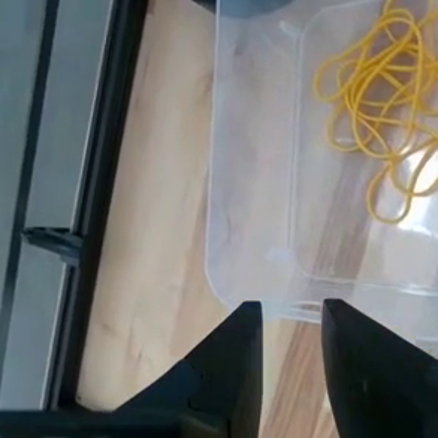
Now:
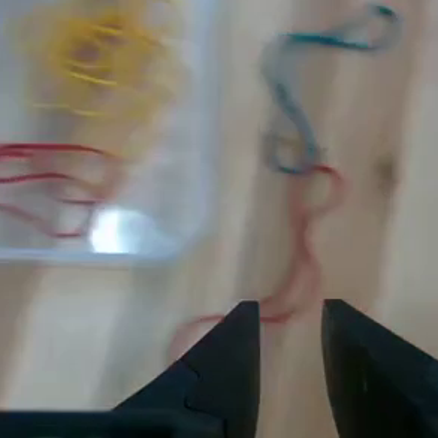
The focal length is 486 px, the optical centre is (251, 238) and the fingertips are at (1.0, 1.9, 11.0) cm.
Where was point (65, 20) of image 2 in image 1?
[359, 63]
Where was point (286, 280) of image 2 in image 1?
out of view
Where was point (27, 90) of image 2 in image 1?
[328, 141]
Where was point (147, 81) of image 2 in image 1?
[437, 111]
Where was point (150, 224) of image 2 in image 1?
out of view
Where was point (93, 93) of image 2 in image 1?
[386, 132]
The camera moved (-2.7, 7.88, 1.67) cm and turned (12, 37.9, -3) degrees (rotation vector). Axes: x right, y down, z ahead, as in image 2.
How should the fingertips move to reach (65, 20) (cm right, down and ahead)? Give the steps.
Same point in image 1: (359, 63)
Lens distortion: small
Corrected for the turn = (359, 63) rotated by (-12, -37.9, 3) degrees = (30, 163)
Shift in y = 163 - 20 = 143 px
Pixels from centre = 163 - 238 = -75 px
Depth = (focal length · move down - pixels from centre · move ahead) / shift = (486 · 7.88 - (-75) · 1.67) / 143 = (3829.68 - (-125.25)) / 143 = 3954.93 / 143 = 27.7 cm
Right of the camera = (x - centre x) · depth / focal length = (65 - 251) · 27.7 / 486 = -10.6 cm
Down from the camera = (y - centre y) · depth / focal length = (20 - 238) · 27.7 / 486 = -12.4 cm
Offset = (right, down, depth) - fingertips = (-10.6, -12.4, 27.7) - (1.0, 1.9, 11.0) = (-11.6, -14.3, 16.7) cm
Would the fingertips close on that exact spot? no
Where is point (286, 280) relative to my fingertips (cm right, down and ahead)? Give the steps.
Same point in image 1: out of view, so can't triangulate
Depth ≈ 25.8 cm
Right of the camera = (x - centre x) · depth / focal length = (286 - 251) · 25.8 / 486 = 1.9 cm
Down from the camera = (y - centre y) · depth / focal length = (280 - 238) · 25.8 / 486 = 2.2 cm
Offset = (right, down, depth) - fingertips = (1.9, 2.2, 25.8) - (1.0, 1.9, 11.0) = (0.9, 0.3, 14.8) cm
Would the fingertips close on that exact spot? no
